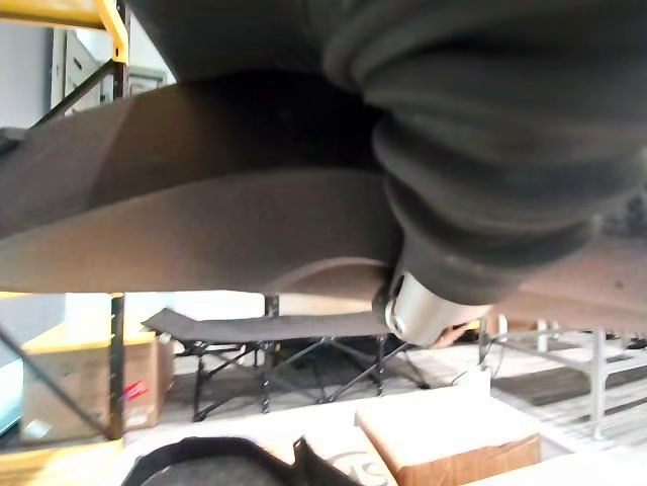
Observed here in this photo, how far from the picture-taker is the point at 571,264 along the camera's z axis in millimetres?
83

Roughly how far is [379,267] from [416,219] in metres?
0.040

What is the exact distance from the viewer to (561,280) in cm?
9.4

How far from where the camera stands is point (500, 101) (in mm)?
45

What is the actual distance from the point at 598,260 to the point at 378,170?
0.234ft

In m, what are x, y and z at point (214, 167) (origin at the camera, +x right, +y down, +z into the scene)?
(-0.025, -0.018, 0.066)

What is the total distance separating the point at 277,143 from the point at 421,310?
0.222 ft

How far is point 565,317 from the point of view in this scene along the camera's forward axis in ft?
0.371

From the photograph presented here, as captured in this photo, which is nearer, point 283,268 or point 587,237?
point 587,237

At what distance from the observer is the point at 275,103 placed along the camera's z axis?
0.061 m

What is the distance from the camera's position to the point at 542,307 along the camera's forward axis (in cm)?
10.9

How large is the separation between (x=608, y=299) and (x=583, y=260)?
1.35 inches

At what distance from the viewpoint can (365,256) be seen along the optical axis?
9.7 cm

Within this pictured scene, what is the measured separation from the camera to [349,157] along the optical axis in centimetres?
6.8

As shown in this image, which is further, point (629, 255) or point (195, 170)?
point (629, 255)

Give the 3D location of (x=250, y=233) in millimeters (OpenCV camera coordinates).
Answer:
(-23, -5, 86)

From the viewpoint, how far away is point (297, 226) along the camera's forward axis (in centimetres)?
8.6

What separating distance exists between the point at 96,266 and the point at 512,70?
0.364 feet

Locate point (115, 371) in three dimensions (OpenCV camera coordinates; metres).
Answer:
(-0.614, 0.344, 0.871)

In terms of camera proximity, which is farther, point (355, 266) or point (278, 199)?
point (355, 266)
